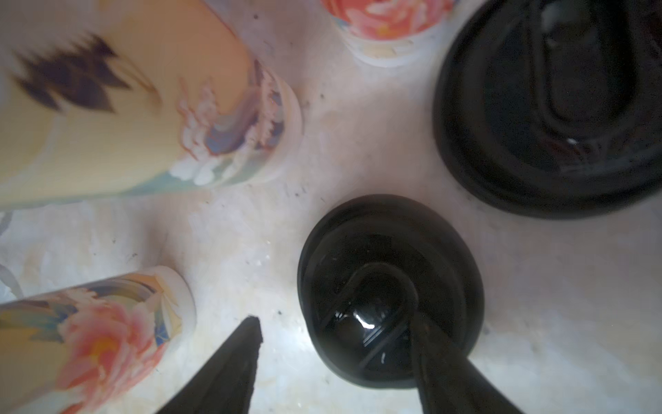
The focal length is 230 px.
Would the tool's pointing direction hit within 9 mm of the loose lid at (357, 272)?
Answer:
No
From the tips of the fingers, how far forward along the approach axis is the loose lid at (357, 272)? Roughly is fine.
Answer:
~15 mm
